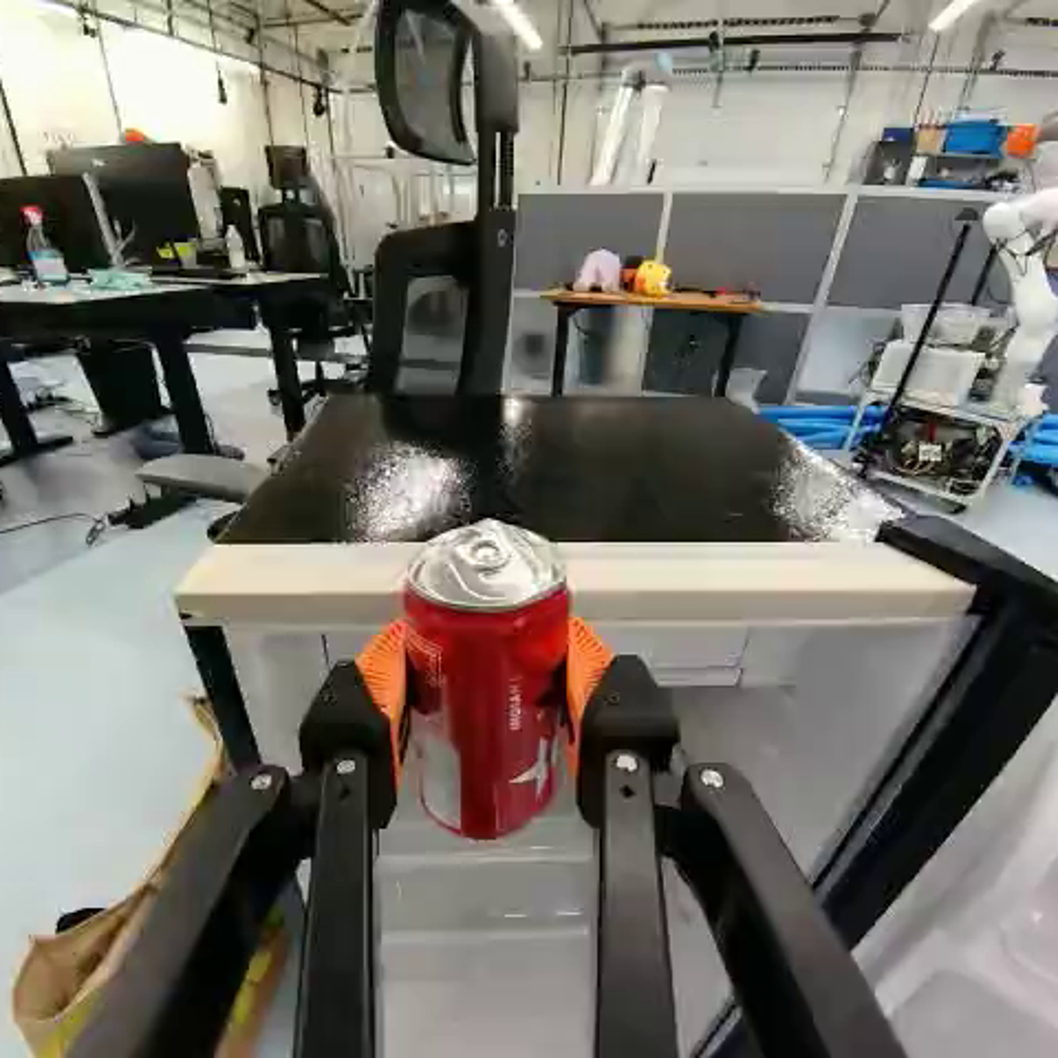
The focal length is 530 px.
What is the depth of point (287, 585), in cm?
27.7
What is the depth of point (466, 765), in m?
0.177
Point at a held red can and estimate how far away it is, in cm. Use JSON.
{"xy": [488, 682], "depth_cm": 16.2}
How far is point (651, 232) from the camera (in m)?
2.676
